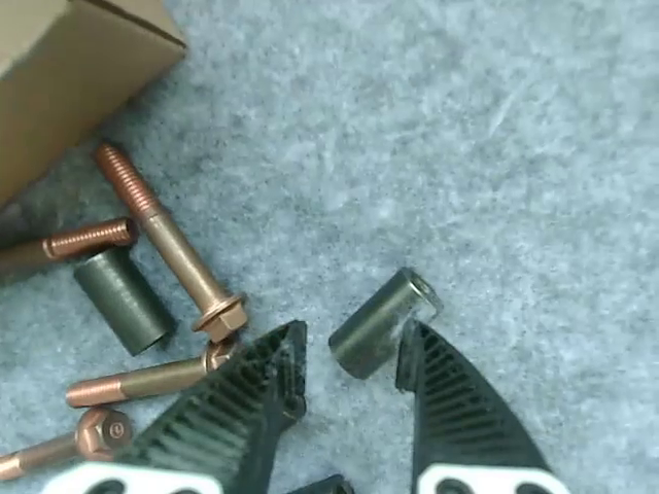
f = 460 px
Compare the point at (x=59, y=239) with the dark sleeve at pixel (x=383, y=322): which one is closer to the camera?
I'd say the dark sleeve at pixel (x=383, y=322).

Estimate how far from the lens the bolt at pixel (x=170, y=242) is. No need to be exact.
Somewhere near 15 cm.

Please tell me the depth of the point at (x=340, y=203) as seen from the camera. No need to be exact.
Roughly 15 cm from the viewpoint.

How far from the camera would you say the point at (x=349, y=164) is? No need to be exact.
About 14 cm.

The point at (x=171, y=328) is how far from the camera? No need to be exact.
It's 16 cm away.

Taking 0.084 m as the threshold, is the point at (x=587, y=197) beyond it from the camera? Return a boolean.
true

